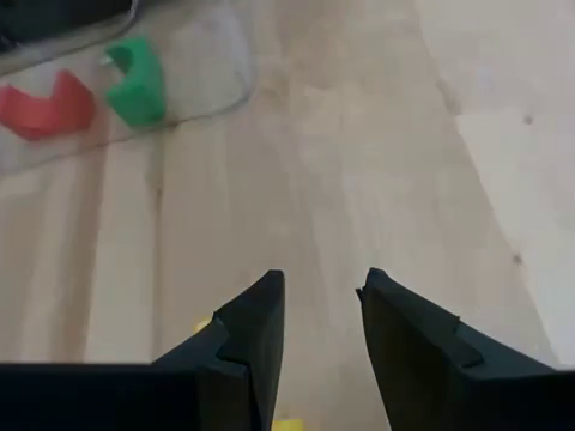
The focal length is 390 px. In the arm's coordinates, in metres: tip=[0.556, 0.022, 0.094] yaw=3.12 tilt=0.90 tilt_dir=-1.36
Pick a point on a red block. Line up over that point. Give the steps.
Red block: pixel (37, 117)
Where the gripper would land: (369, 345)
Error right in the picture ≈ -0.234 m
Error up in the picture ≈ 0.176 m
Picture right, in the arm's axes = (cos(yaw), sin(yaw)) = (cos(3.12), sin(3.12)) = (-1.000, 0.022)
Picture up, in the arm's axes = (-sin(yaw), cos(yaw)) = (-0.022, -1.000)
Move = error right × picture right + error up × picture up = -0.234 × (-1.000, 0.022) + 0.176 × (-0.022, -1.000) = (0.230, -0.181) m
Goal = tip + move = (0.556, 0.022) + (0.230, -0.181) = (0.786, -0.159) m
Distance to move = √(0.230² + (-0.181)²) = 0.293 m
Lined up before the move (within 0.02 m)? 0.293 ≥ 0.02, so no
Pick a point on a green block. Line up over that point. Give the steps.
Green block: pixel (135, 96)
Where the gripper would land: (369, 345)
Error right in the picture ≈ -0.140 m
Error up in the picture ≈ 0.166 m
Picture right, in the arm's axes = (cos(yaw), sin(yaw)) = (cos(3.12), sin(3.12)) = (-1.000, 0.022)
Picture up, in the arm's axes = (-sin(yaw), cos(yaw)) = (-0.022, -1.000)
Move = error right × picture right + error up × picture up = -0.140 × (-1.000, 0.022) + 0.166 × (-0.022, -1.000) = (0.136, -0.169) m
Goal = tip + move = (0.556, 0.022) + (0.136, -0.169) = (0.692, -0.147) m
Distance to move = √(0.136² + (-0.169)²) = 0.217 m
Lined up before the move (within 0.02 m)? 0.217 ≥ 0.02, so no
